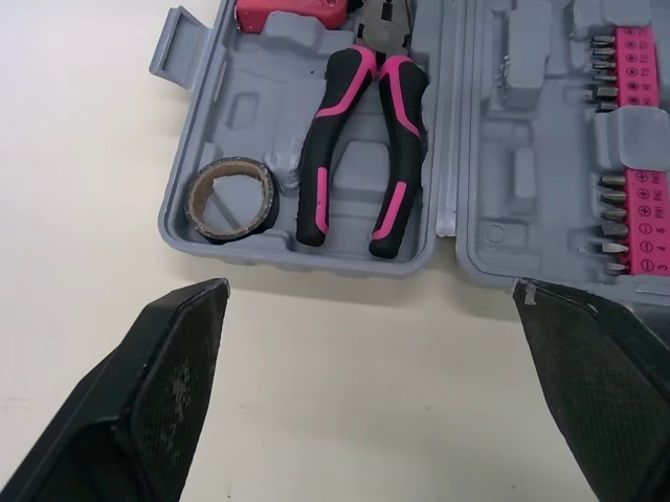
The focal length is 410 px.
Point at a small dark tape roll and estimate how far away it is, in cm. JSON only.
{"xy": [233, 166], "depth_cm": 19.3}
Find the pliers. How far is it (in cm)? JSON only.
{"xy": [380, 47], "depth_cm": 20.2}
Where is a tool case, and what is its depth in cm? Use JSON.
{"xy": [521, 149], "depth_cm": 18.5}
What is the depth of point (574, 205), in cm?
17.8
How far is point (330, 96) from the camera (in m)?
0.189
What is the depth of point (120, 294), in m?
0.195
